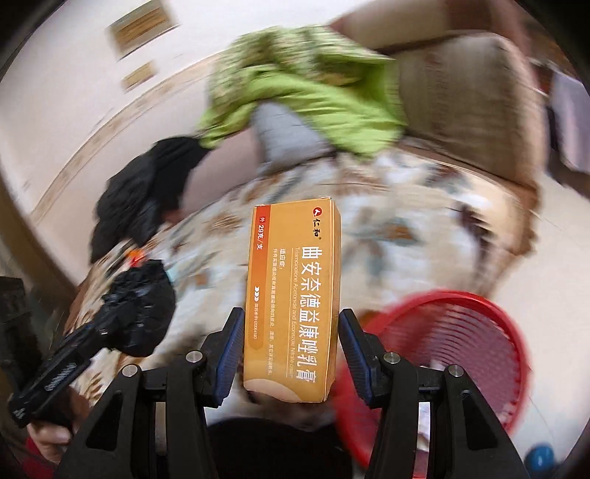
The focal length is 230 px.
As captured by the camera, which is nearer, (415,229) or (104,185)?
(415,229)

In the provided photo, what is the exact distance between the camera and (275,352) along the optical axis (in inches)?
4.13

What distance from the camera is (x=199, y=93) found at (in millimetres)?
803

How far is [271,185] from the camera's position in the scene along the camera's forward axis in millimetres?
652

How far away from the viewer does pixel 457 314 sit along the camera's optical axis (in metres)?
0.210

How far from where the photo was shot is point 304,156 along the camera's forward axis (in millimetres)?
659

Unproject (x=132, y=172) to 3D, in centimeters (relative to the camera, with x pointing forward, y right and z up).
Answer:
(68.7, -62.3, 32.0)

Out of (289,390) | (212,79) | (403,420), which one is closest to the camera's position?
(403,420)

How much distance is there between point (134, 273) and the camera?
0.537 feet

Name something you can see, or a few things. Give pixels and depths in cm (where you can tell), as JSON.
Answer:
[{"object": "upright orange medicine box", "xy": [293, 295], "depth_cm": 10.7}, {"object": "red mesh basket", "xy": [461, 332]}]

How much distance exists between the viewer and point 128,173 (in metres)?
0.689

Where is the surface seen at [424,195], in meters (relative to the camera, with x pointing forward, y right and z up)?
(0.355, 0.246, 0.108)

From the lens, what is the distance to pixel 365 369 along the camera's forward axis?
0.238 feet

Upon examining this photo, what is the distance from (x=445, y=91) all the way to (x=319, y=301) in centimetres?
60.5

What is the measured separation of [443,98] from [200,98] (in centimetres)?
98.8

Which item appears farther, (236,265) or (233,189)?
(233,189)

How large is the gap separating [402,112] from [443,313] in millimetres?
623

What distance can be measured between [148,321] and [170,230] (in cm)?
67.1
